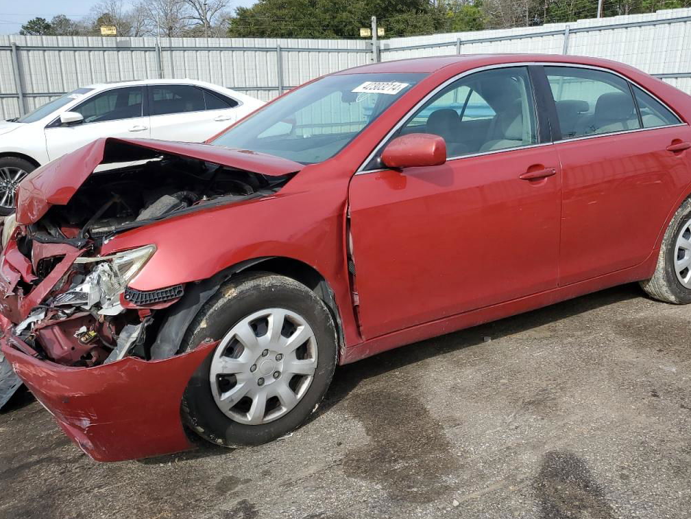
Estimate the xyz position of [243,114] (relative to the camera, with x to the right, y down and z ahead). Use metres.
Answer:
(-1.44, -2.05, 9.32)

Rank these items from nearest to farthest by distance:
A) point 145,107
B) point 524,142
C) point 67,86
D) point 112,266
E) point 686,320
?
1. point 112,266
2. point 524,142
3. point 686,320
4. point 145,107
5. point 67,86

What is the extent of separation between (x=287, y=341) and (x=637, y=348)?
85.0 inches

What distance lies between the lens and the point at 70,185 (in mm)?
2832

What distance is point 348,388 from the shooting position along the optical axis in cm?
344

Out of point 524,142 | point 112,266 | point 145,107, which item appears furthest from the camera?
point 145,107

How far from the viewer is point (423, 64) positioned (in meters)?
3.62

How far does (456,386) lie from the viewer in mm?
3384

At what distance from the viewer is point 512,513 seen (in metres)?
2.36

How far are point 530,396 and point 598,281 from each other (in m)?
1.05

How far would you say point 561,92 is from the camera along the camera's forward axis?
3.73 meters

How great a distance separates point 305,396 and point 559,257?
166 centimetres

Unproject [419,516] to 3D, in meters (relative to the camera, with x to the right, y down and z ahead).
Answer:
(0.27, 0.93, 2.38)

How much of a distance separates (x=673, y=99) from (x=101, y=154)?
11.4 ft

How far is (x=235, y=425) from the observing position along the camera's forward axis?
2.78m

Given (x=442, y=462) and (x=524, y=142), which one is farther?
(x=524, y=142)

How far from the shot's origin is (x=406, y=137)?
9.90ft

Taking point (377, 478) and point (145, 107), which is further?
point (145, 107)

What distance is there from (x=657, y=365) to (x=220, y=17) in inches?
2681

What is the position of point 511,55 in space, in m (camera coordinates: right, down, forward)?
(0.95, -1.16, 3.69)

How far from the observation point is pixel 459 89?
3449mm

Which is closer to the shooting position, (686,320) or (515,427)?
(515,427)

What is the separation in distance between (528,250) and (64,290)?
2.27 meters
